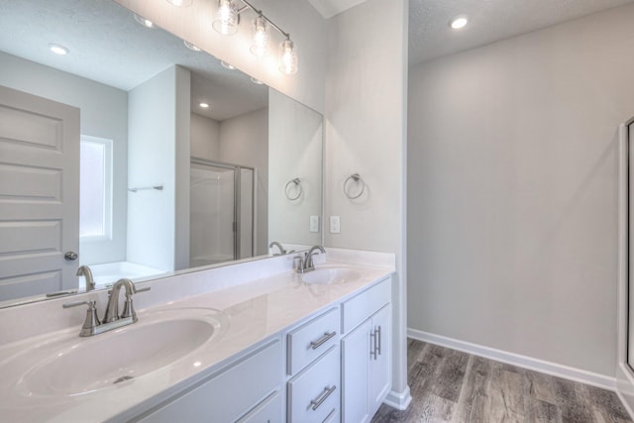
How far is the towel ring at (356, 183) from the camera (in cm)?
188.7
